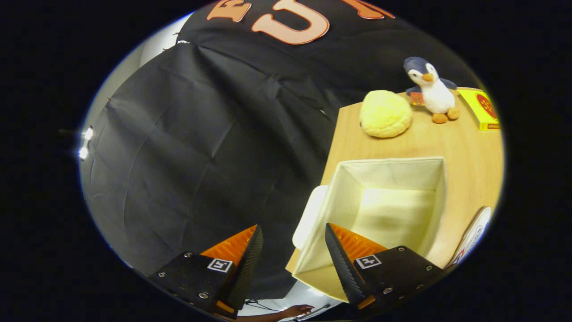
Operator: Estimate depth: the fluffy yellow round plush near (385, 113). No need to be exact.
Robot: 30 centimeters.
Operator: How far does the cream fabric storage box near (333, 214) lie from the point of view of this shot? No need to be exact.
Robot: 25 centimeters.
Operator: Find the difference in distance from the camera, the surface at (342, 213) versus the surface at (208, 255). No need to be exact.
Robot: 20 centimeters.
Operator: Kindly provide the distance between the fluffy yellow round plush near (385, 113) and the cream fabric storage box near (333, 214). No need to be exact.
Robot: 31 centimeters.
